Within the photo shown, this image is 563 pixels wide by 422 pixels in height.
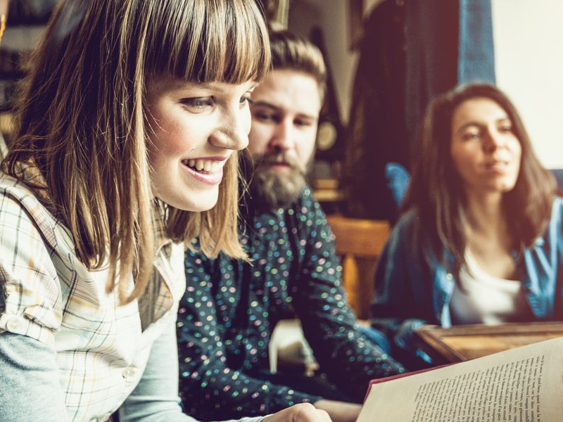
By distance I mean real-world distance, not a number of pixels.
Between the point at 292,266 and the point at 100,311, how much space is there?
56 centimetres

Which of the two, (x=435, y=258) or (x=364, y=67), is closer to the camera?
(x=435, y=258)

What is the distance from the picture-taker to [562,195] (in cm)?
120

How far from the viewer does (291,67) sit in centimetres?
113

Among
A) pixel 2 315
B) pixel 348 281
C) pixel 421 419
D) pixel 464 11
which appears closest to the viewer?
pixel 2 315

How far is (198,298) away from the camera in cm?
90

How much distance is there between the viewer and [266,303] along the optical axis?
1.07 metres

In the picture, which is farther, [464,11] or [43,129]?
[464,11]

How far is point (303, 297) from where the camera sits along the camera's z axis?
1098mm

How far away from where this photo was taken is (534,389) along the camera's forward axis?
20.8 inches

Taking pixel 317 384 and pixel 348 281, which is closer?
pixel 317 384

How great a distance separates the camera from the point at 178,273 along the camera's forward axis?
0.76 metres

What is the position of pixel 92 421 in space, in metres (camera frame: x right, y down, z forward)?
(-0.21, 0.24, 0.66)

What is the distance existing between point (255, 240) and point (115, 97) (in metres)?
0.52

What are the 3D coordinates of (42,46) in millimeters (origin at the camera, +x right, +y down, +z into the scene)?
(-251, -174, 617)

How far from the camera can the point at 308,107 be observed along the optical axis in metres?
1.14

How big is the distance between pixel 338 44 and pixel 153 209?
1068 mm

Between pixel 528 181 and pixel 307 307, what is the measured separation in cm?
51

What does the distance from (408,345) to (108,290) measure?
80cm

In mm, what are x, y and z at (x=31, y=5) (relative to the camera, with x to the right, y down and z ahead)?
(-777, -638, 1819)

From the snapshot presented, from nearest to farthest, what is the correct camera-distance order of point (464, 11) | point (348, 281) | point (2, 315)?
point (2, 315) < point (464, 11) < point (348, 281)

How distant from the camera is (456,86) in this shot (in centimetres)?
127

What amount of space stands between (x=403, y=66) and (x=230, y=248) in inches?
31.3
